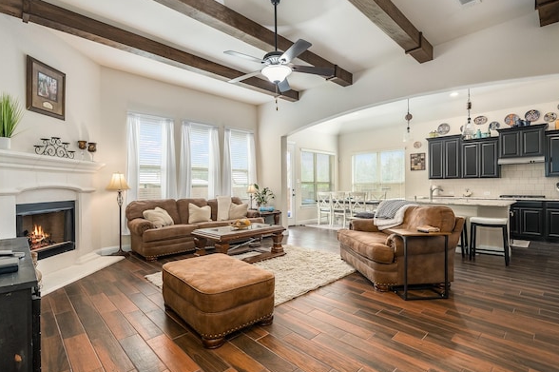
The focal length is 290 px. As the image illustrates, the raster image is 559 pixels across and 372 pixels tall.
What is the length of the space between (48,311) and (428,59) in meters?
5.53

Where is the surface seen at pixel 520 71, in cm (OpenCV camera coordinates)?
(300, -142, 365)

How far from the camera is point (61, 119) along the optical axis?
13.3 feet

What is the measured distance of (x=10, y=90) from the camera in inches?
131

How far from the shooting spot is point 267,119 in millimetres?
7103

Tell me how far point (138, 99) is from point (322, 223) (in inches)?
234

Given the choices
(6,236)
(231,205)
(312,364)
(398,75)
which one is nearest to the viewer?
(312,364)

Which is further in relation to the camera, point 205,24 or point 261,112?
point 261,112

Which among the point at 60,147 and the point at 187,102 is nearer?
the point at 60,147

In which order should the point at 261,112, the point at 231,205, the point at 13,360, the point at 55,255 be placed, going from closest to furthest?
the point at 13,360 < the point at 55,255 < the point at 231,205 < the point at 261,112

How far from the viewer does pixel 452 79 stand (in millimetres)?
4159

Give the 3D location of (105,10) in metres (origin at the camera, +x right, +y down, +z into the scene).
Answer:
(-2.03, -2.04, 3.38)

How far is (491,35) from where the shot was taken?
12.6ft

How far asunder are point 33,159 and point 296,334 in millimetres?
3554

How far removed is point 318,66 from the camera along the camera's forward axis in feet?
15.1

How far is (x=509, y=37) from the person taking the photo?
12.2ft

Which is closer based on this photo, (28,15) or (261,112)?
(28,15)

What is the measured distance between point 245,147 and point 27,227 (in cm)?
447

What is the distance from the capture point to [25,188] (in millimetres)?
3345

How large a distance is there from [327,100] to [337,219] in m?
3.89

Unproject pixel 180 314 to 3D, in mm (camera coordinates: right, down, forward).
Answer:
(-828, 1070, 2375)

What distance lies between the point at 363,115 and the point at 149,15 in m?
6.08

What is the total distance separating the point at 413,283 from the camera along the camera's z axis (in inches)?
121
